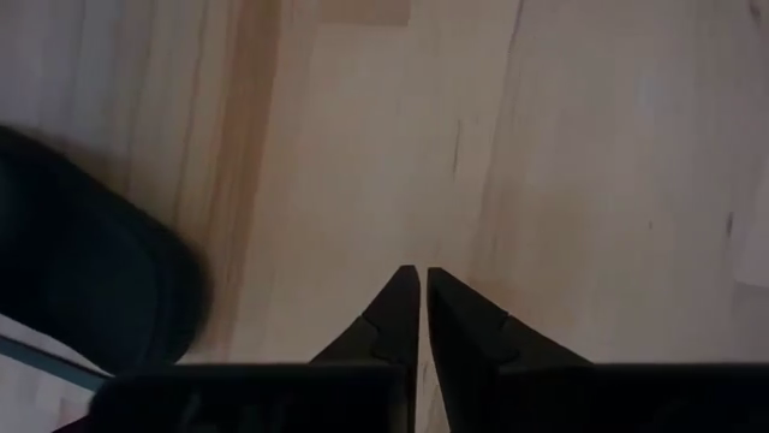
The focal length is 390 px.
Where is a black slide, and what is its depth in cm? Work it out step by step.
Pixel: (102, 277)
Edges: (41, 330), (118, 196)
Size in pixels = sqrt((118 - 41)**2 + (330 - 196)**2) = 155 px
True size ~ 8.3 cm
Depth = focal length * true size / size in pixels = 390 * 8.3 / 155 = 20.9 cm
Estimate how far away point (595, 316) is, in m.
0.147
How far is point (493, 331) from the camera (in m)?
0.068
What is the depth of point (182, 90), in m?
0.204
